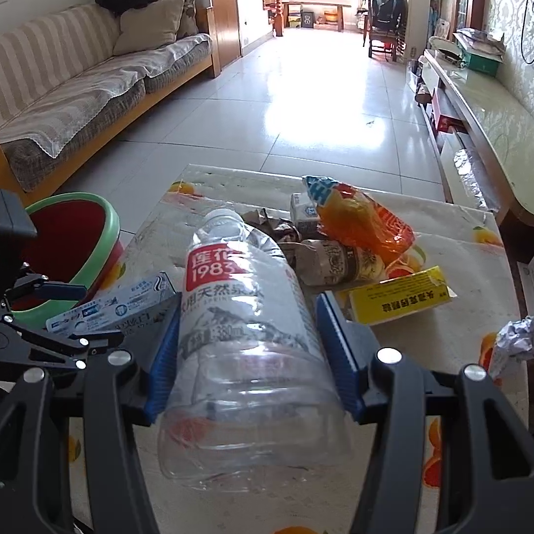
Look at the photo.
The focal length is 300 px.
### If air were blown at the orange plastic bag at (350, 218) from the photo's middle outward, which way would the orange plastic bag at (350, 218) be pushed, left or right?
Right

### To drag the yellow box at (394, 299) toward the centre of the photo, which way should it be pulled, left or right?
Left

